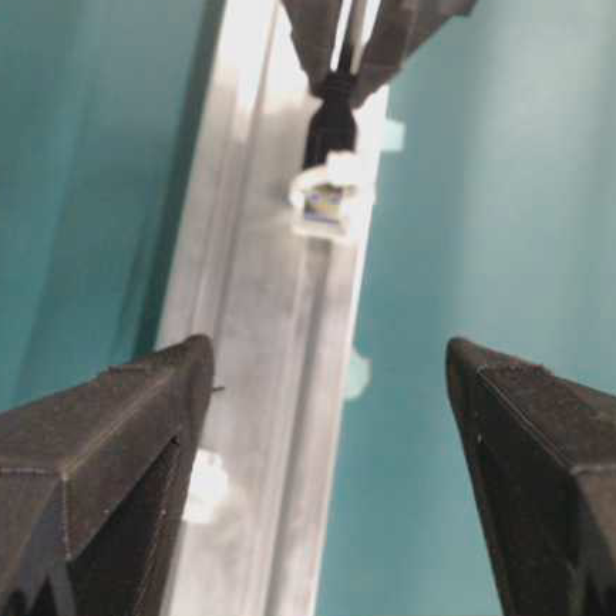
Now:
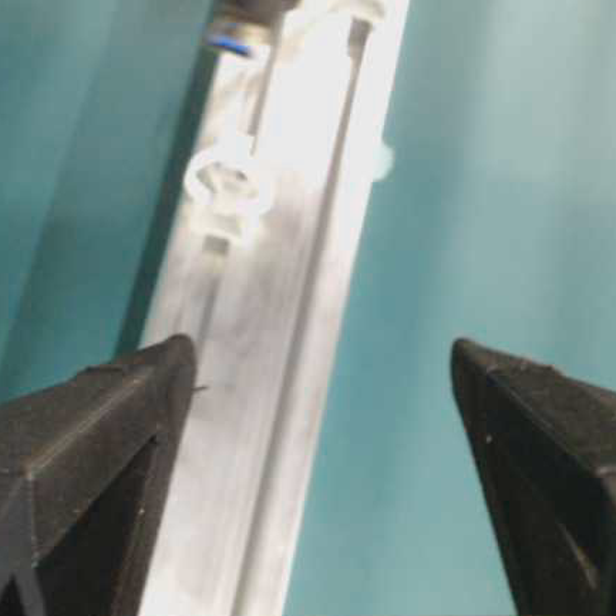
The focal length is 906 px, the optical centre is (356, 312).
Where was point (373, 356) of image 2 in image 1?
[359, 610]
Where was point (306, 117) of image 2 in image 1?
[265, 356]
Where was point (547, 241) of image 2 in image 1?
hidden
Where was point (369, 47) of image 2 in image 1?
[330, 267]
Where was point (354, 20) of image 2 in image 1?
[312, 237]
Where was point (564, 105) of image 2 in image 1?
[555, 288]
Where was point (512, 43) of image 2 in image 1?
[494, 221]
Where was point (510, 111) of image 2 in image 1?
[495, 302]
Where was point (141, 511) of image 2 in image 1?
on the gripper
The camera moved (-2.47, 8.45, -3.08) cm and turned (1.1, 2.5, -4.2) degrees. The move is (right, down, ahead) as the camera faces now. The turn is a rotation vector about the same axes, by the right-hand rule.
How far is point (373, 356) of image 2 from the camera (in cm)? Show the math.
Match in image 1: (359, 610)
Lens distortion: small
Corrected for the turn = (359, 610) rotated by (-1.1, -2.5, 4.2) degrees = (297, 628)
Parallax in y = 628 - 356 = 272 px
Pixels from centre = 628 - 312 = 316 px
Depth = (focal length * move down - pixels from centre * move ahead) / parallax = (906 * 8.45 - 316 * (-3.08)) / 272 = (7655.7 - (-973.28)) / 272 = 8628.98 / 272 = 31.7 cm
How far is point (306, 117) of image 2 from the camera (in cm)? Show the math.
Match in image 1: (265, 356)
Lens distortion: small
Corrected for the turn = (265, 356) rotated by (-1.1, -2.5, 4.2) degrees = (221, 365)
Parallax in y = 365 - 117 = 248 px
Pixels from centre = 365 - 312 = 53 px
Depth = (focal length * move down - pixels from centre * move ahead) / parallax = (906 * 8.45 - 53 * (-3.08)) / 248 = (7655.7 - (-163.24)) / 248 = 7818.94 / 248 = 31.5 cm
